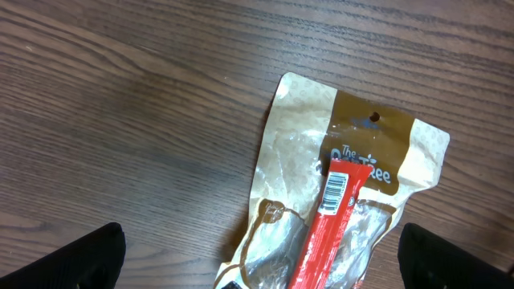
Give me the fingertip distance to the brown-and-white snack pouch. Answer in inches.
5.0 inches

distance left right from fingers to the barcode, in inches?
right: 2.3 inches

If the end effector travels 6 inches straight along where it's pointed, does it stop short of the barcode?
no

